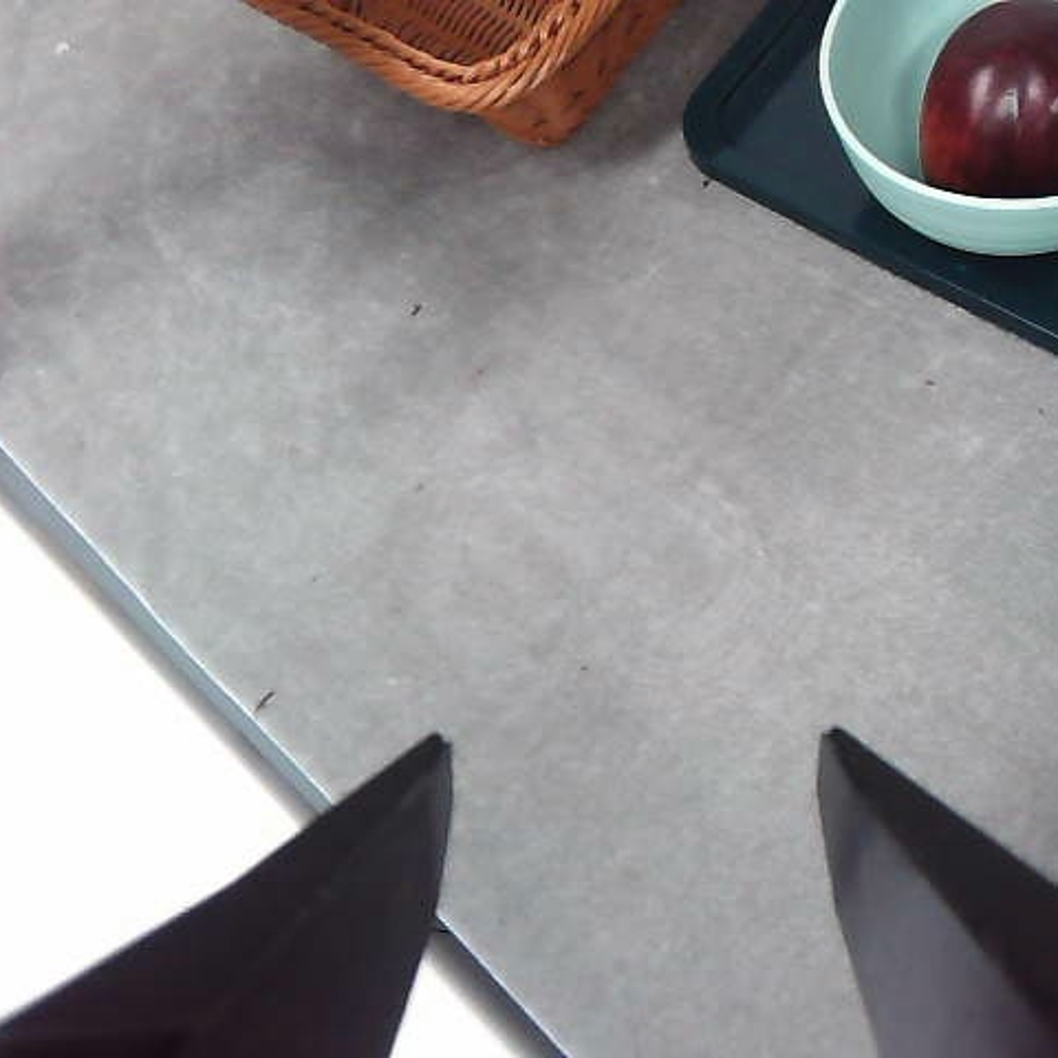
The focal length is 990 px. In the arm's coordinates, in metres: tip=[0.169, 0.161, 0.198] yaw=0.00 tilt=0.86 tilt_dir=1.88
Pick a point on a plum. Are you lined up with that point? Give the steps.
Plum: at (1028, 95)
Going straight down, the gripper lands at: (835, 889)
Offset right in the picture ≈ 0.077 m
Offset up in the picture ≈ 0.200 m
Picture right, in the arm's axes = (cos(yaw), sin(yaw)) = (cos(0.00), sin(0.00)) = (1.000, 0.000)
Picture up, in the arm's axes = (-sin(yaw), cos(yaw)) = (0.000, 1.000)
Move = offset right × picture right + offset up × picture up = 0.077 × (1.000, 0.000) + 0.200 × (0.000, 1.000) = (0.077, 0.200) m
New position = tip + move = (0.169, 0.161) + (0.077, 0.200) = (0.246, 0.361) m
Distance to move = √(0.077² + 0.200²) = 0.214 m
Lined up (within 0.02 m)? 0.214 ≥ 0.02, so no
